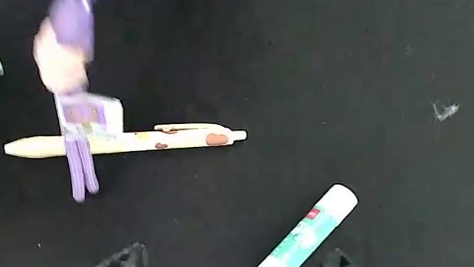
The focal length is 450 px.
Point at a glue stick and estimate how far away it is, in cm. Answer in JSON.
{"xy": [304, 236], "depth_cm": 30.8}
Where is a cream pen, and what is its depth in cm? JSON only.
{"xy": [156, 142], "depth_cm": 27.8}
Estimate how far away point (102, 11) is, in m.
0.271
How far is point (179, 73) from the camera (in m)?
0.287
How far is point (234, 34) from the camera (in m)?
0.298
